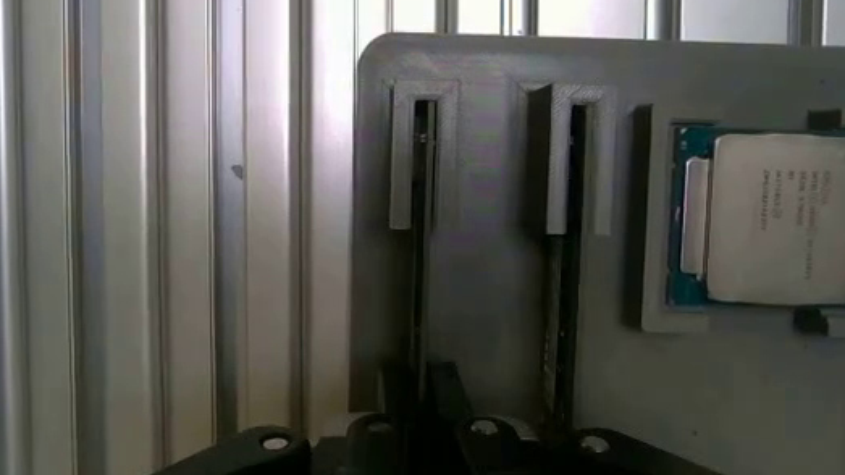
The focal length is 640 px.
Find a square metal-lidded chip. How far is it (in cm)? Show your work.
Position in the image: (786, 204)
Edges: (781, 305), (789, 134)
Apparent span = sqrt((789 - 781)^2 + (305 - 134)^2) = 171 px
True span: about 4.2 cm
Distance from the camera = focal length * true span / apparent span = 640 * 4.2 / 171 = 15.7 cm
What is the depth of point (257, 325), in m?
0.179
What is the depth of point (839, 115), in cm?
15.7
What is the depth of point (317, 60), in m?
0.175
